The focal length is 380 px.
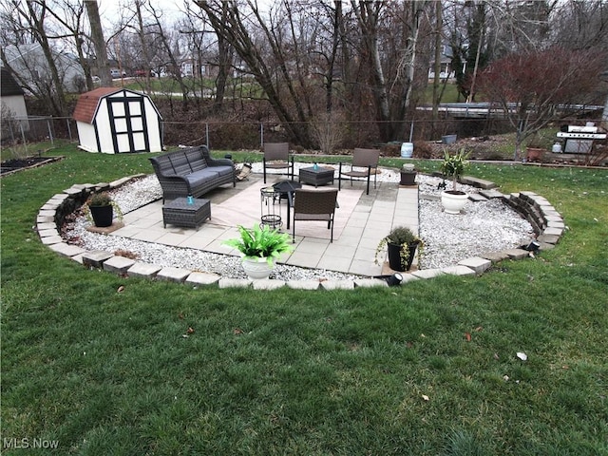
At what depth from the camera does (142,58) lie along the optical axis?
19609 millimetres

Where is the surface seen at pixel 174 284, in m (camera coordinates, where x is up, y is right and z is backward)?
(-0.54, -1.24, -3.60)

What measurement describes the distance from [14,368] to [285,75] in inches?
539

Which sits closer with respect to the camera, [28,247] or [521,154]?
[28,247]

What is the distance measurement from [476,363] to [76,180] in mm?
7752

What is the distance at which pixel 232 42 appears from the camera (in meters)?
13.2

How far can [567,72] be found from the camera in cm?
967

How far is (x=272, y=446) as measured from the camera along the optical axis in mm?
1913

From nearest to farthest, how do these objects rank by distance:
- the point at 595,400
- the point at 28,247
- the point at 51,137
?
the point at 595,400 < the point at 28,247 < the point at 51,137

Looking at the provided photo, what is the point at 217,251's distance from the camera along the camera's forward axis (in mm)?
4688

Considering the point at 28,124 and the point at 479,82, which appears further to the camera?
the point at 28,124

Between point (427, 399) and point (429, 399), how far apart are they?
17 millimetres

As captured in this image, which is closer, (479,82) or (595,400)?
(595,400)

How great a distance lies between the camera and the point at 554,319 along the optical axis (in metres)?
2.95

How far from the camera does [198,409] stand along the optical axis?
2.10 meters

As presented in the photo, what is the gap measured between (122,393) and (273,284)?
1.64 metres

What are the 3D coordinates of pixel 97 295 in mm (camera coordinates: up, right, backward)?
(-595, -1810, -3301)

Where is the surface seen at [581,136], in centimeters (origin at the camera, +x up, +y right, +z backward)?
(252, 763, -1035)

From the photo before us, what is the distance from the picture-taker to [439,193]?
740cm

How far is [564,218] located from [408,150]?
6.10m

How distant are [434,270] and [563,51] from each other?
36.1 feet

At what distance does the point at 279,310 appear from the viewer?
3.08 meters

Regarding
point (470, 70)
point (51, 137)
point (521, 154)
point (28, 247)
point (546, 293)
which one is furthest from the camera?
point (470, 70)
